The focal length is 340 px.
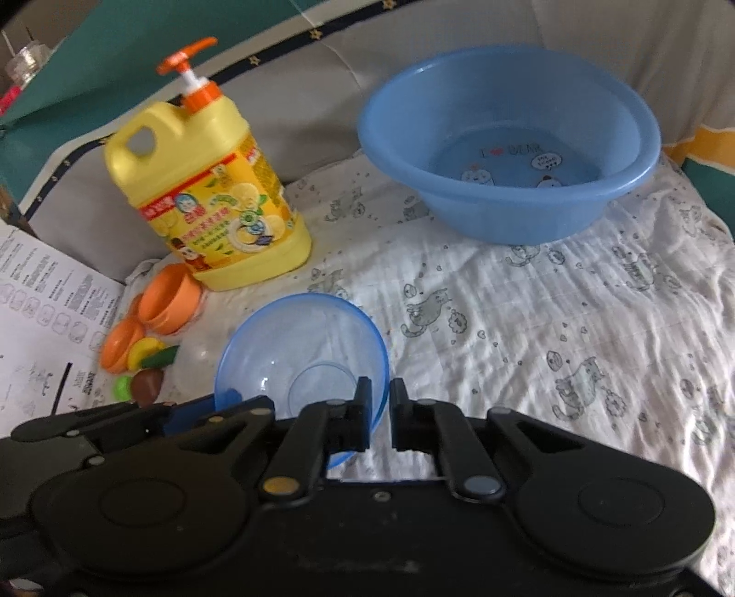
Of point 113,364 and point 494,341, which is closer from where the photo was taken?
point 494,341

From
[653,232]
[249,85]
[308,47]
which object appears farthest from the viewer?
[249,85]

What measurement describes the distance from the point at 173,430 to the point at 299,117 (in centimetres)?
37.0

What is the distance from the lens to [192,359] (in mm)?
326

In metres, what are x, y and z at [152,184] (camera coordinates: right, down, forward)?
(-0.210, -0.110, 0.249)

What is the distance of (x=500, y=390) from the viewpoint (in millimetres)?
215

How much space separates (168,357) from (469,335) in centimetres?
32.0

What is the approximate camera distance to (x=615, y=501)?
4.3 centimetres

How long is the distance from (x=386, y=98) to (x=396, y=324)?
0.224 m

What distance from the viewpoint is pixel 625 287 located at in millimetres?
219

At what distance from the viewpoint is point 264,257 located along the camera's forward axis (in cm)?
33.3

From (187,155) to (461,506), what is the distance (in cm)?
30.2

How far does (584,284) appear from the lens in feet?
0.767

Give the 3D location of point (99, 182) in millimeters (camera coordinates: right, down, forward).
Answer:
(-452, -196, 384)

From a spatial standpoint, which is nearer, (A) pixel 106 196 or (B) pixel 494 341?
(B) pixel 494 341

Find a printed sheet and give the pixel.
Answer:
(42,303)

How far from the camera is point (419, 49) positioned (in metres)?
0.310

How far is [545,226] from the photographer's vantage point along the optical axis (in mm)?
237
